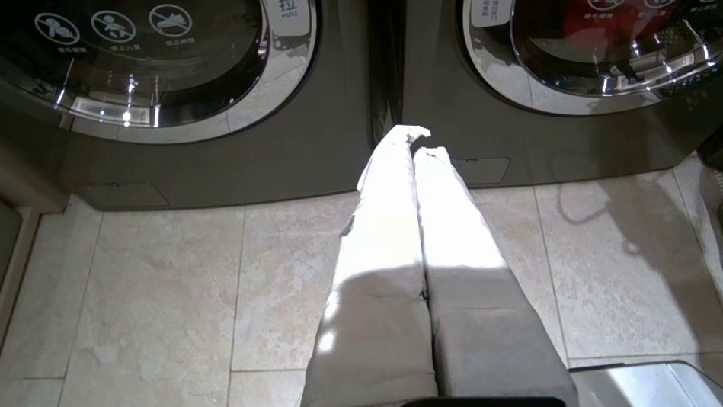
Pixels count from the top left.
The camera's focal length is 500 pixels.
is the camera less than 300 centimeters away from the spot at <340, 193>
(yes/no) yes
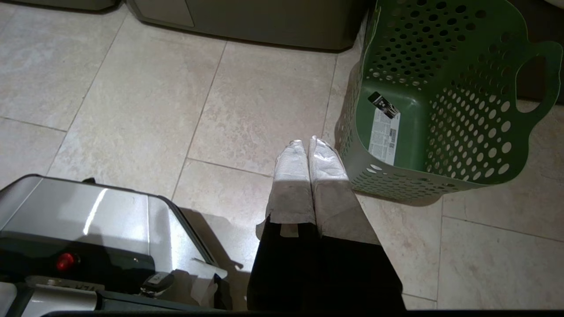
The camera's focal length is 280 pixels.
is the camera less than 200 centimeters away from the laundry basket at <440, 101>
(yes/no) yes
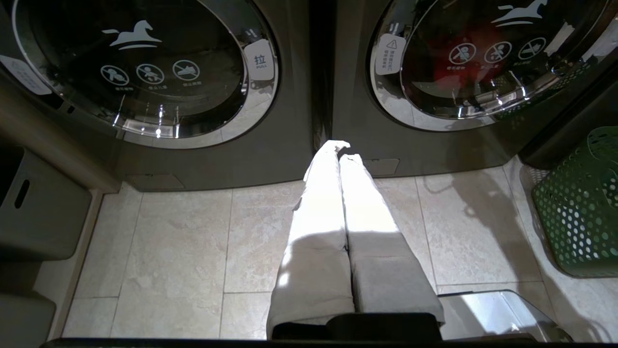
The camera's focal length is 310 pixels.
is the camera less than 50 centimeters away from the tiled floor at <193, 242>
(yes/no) no
